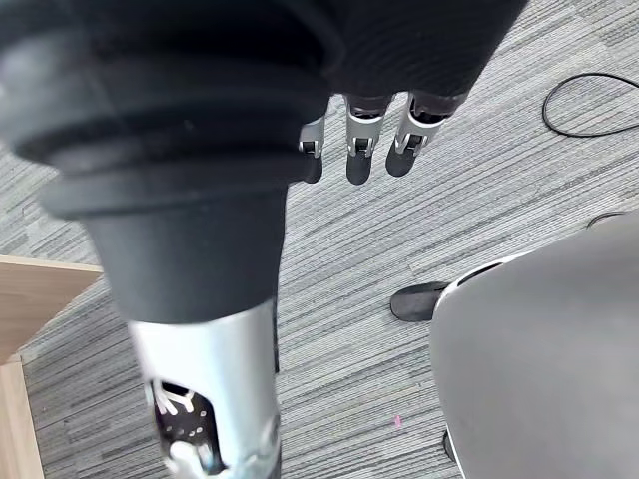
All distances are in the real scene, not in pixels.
<question>I'm wondering how far the spot at pixel (105,380) is from the spot at pixel (582,93).</question>
<answer>124.9 cm</answer>
<question>Work out how far the spot at pixel (375,283) is from the spot at pixel (523,359).</question>
<answer>46.0 cm</answer>
<question>How far is the spot at pixel (523,359) from me, looking through this camera?</question>
<answer>15.5 cm</answer>
<question>I'd like the distance from the camera to the spot at pixel (375,283).</question>
<answer>61.5 cm</answer>
